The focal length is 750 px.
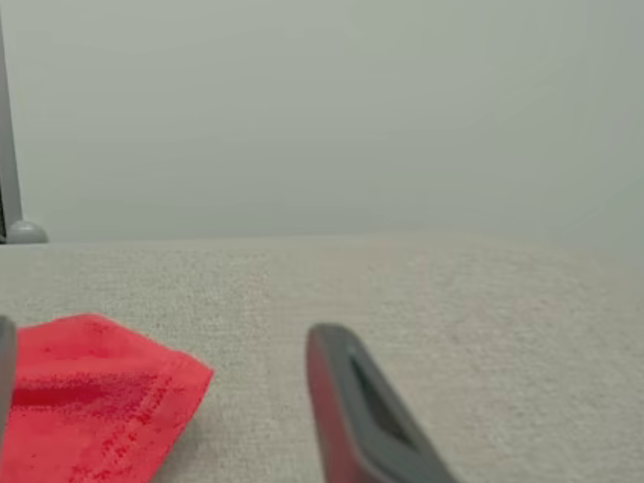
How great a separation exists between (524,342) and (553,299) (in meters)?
0.051

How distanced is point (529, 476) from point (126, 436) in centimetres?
14.0

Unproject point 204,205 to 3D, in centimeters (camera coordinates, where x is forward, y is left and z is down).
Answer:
(72.5, 11.5, -3.6)

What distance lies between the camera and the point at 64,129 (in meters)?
0.665

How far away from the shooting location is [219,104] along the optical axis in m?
0.684

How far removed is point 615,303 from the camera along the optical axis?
1.324 feet

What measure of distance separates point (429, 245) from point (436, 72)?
298mm

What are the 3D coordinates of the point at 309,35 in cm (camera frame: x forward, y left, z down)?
(67.2, 1.4, -17.9)

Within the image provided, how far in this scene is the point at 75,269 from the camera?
0.379 metres

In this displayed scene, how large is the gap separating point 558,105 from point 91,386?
599 millimetres

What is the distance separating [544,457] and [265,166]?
1.573 feet

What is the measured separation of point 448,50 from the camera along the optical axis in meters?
0.703

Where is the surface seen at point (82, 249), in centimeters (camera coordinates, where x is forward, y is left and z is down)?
(40.3, 13.3, 0.3)

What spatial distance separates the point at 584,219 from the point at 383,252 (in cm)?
42.9

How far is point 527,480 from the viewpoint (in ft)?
0.886

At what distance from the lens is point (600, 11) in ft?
2.332

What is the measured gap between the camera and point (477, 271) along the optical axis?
16.70 inches

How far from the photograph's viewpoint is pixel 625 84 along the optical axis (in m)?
0.746
